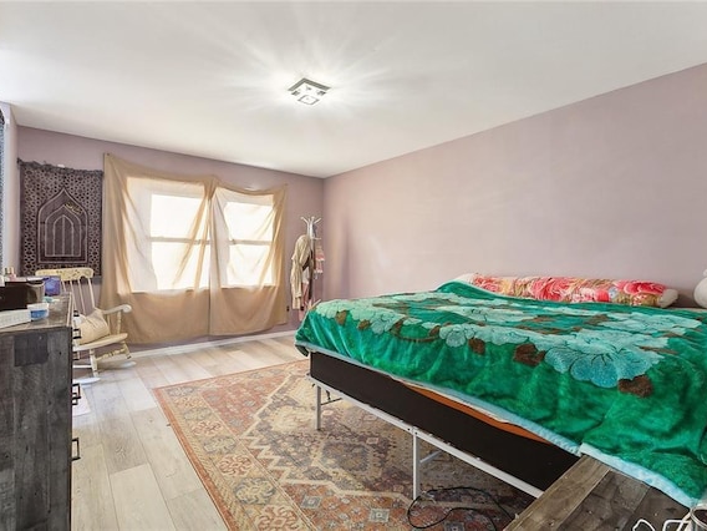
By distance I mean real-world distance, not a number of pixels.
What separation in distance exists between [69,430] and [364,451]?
60.3 inches

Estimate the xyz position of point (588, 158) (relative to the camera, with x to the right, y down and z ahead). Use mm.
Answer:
(1832, -831, 2791)

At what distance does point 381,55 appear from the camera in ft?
7.03

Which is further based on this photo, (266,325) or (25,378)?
(266,325)

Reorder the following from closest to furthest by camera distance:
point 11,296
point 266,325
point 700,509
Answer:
1. point 700,509
2. point 11,296
3. point 266,325

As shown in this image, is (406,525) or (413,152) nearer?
(406,525)

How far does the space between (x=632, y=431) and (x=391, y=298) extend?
1.71 metres

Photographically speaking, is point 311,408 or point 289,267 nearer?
point 311,408

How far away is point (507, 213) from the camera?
129 inches

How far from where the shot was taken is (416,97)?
2.73 m

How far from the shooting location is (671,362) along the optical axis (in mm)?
1147

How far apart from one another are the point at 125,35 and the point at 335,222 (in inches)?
141

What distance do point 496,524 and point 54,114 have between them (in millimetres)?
4279

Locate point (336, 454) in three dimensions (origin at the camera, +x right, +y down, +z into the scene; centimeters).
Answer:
(-10, 113, 209)

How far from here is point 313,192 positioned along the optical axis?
5387 mm

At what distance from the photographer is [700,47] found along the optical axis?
7.00ft

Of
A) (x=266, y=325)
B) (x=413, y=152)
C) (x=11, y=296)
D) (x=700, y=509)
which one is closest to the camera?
(x=700, y=509)

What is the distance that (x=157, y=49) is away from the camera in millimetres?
2047

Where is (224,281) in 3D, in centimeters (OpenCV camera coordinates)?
(-167, 20, 448)

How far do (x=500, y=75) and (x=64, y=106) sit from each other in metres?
3.40

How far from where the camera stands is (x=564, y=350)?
1292mm

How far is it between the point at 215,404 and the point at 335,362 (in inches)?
47.6

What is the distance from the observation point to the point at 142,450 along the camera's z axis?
82.5 inches
